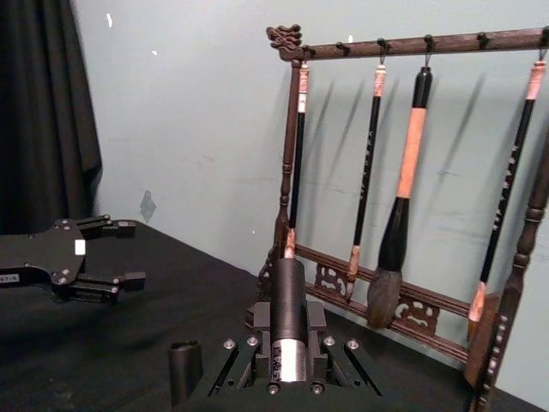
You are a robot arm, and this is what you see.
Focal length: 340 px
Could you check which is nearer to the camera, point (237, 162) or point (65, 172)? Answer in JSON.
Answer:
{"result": "point (237, 162)"}
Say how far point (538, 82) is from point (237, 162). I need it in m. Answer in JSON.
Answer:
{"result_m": 0.408}
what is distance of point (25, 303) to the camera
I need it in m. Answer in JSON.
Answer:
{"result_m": 0.452}
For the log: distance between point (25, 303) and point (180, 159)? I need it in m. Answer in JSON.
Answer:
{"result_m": 0.345}
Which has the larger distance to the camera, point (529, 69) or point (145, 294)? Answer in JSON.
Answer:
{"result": "point (145, 294)"}
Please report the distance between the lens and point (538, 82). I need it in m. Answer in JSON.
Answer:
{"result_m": 0.247}
